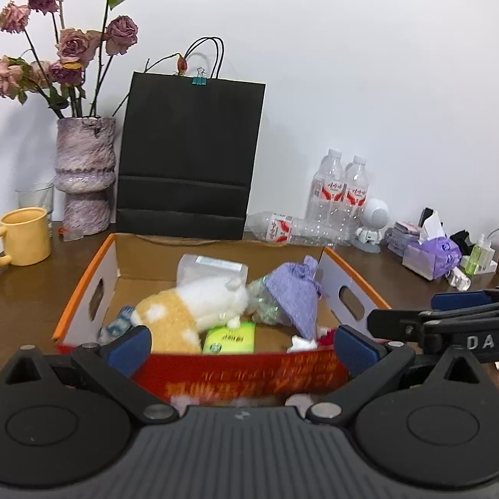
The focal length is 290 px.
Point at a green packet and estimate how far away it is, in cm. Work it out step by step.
Pixel: (232, 337)
Edge pixels: (205, 337), (255, 337)
Apparent size = 255 - 205 = 50 px
Real size: about 5.0 cm
Depth = focal length * real size / apparent size = 290 * 5.0 / 50 = 29.0 cm
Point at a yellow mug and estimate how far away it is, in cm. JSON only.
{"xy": [20, 236], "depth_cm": 36.2}
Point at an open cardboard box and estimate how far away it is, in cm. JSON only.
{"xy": [83, 292], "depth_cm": 25.1}
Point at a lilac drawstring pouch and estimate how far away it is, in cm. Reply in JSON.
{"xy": [296, 295], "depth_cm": 33.9}
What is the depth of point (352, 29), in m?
0.502
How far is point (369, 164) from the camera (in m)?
0.665
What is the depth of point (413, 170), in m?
0.688
